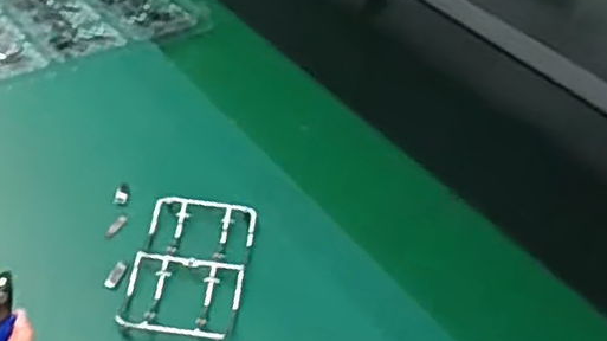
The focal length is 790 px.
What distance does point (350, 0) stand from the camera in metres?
2.175

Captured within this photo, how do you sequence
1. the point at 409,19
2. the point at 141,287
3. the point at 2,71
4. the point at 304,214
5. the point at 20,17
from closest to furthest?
the point at 141,287 < the point at 304,214 < the point at 2,71 < the point at 20,17 < the point at 409,19

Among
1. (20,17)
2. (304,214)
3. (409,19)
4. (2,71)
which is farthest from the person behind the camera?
(409,19)

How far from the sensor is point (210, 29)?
975 millimetres

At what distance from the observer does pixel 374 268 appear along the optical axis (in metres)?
0.672

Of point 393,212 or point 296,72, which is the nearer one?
point 393,212

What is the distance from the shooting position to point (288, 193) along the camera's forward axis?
2.415ft

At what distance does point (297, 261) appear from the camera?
0.676 meters

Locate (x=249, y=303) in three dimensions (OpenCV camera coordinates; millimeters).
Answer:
(-44, 108, 635)

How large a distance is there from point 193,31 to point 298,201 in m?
0.339

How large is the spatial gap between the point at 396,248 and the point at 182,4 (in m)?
0.488

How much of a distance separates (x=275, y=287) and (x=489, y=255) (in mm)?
180

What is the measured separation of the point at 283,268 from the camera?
66.9 cm

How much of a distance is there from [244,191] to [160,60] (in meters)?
0.252

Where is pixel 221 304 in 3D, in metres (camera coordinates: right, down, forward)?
(-0.065, 0.107, 0.628)

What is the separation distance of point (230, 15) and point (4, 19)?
27.2 cm

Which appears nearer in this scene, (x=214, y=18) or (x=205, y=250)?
(x=205, y=250)

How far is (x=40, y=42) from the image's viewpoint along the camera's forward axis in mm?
913

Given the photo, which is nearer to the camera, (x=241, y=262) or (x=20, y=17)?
(x=241, y=262)

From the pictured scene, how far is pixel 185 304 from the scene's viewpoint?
0.625 m

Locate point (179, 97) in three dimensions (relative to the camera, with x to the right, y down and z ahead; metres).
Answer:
(-0.133, -0.078, 0.840)

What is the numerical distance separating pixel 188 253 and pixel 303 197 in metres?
0.124

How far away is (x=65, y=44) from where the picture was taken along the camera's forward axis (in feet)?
2.994
